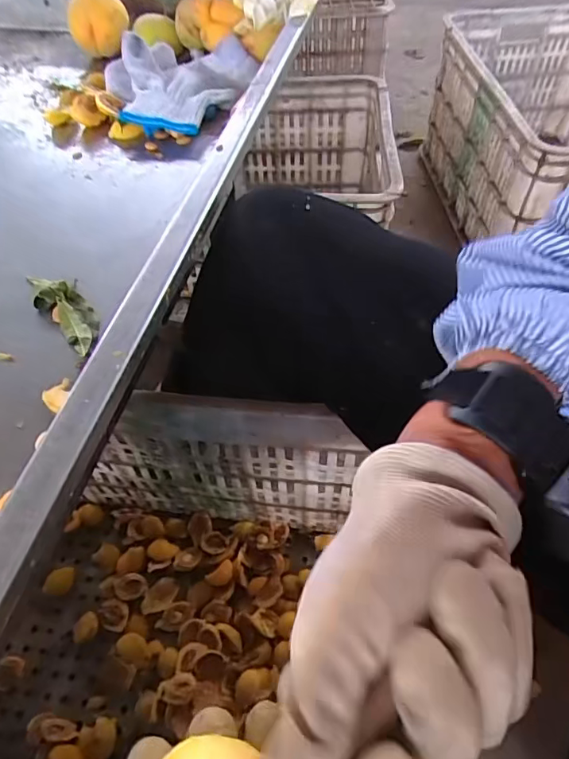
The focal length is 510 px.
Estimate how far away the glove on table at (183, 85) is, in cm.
54.0
